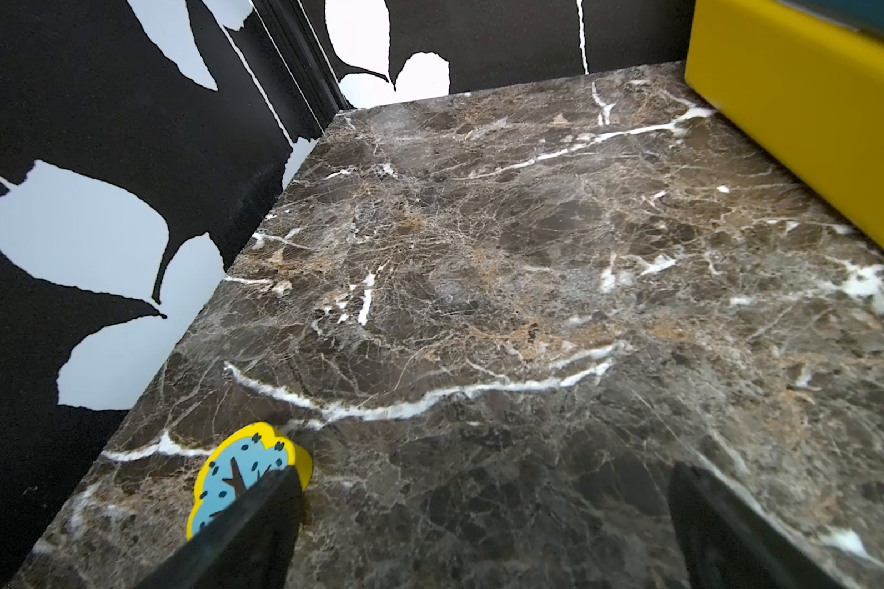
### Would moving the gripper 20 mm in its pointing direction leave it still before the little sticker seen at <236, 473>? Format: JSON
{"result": true}

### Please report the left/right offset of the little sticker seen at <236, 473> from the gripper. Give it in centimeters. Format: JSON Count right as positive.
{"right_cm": -11.2}

